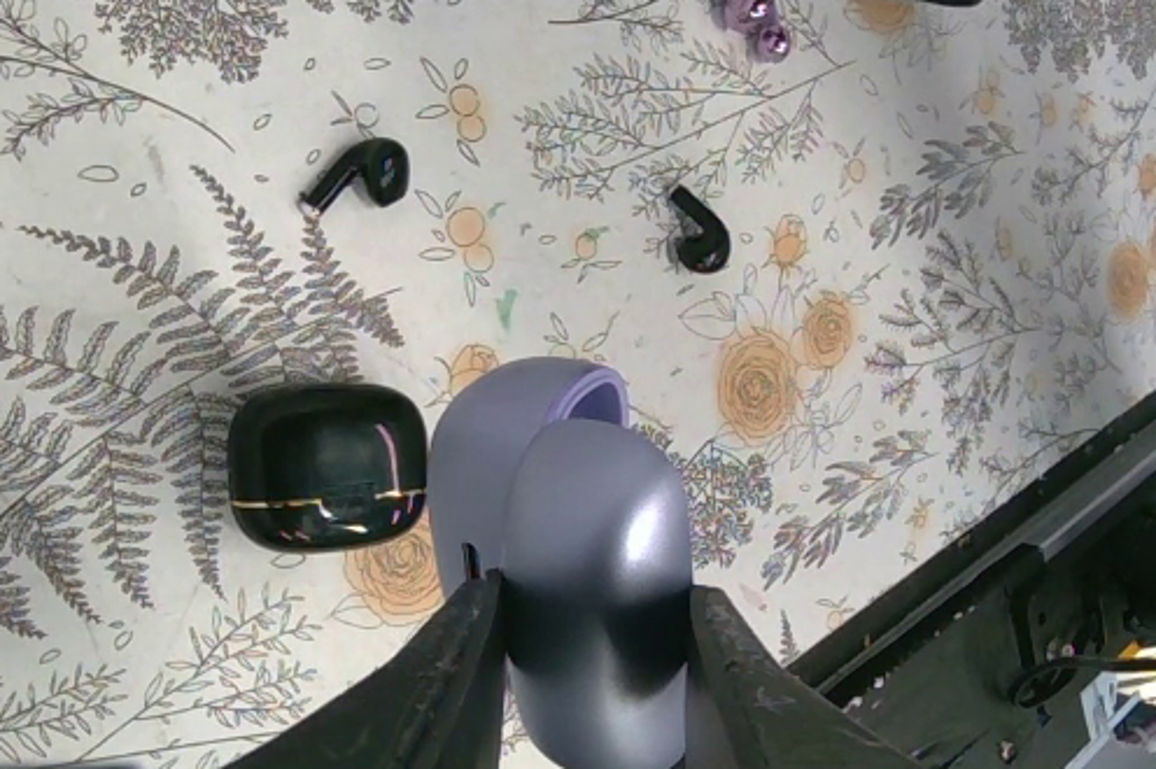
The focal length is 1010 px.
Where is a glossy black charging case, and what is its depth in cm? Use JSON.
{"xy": [327, 469], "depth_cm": 25.9}
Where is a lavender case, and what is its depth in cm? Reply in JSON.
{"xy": [597, 574], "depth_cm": 13.4}
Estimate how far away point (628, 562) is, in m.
0.134
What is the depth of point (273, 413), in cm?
25.5
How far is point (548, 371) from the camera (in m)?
0.157
